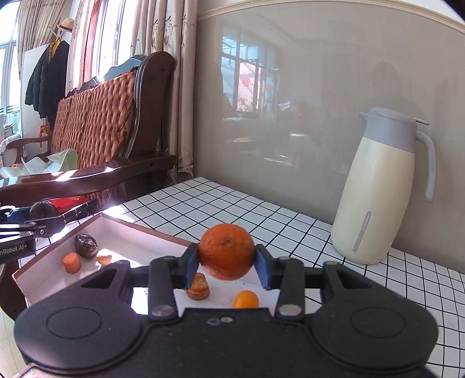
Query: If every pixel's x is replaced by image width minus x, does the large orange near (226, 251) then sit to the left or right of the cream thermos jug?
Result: right
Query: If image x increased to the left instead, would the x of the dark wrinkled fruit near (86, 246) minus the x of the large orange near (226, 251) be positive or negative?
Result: positive
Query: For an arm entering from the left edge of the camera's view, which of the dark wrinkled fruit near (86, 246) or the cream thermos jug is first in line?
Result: the dark wrinkled fruit
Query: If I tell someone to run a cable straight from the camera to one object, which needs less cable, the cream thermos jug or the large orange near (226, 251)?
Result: the large orange
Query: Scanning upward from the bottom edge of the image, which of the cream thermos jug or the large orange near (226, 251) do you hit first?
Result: the large orange
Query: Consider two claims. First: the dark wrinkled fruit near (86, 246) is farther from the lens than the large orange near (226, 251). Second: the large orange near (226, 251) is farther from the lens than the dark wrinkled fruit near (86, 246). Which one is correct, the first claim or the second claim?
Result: the first claim
